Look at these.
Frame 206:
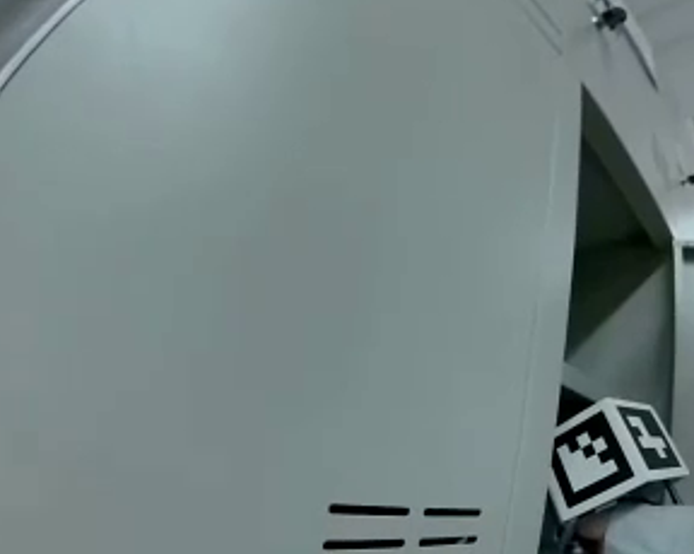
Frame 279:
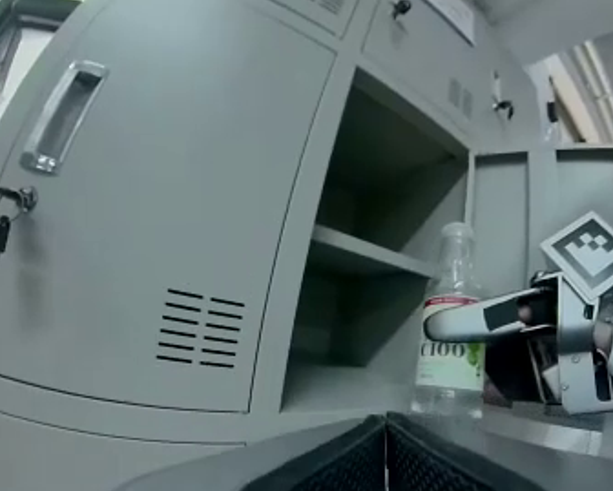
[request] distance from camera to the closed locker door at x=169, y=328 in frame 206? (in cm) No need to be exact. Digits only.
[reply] 9
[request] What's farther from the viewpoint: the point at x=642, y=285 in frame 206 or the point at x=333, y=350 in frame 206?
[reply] point at x=642, y=285 in frame 206
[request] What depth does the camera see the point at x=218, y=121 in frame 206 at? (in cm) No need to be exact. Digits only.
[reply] 11
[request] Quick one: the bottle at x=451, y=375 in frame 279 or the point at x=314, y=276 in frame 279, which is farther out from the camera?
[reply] point at x=314, y=276 in frame 279
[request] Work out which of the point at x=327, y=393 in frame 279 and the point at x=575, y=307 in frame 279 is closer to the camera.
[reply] point at x=575, y=307 in frame 279
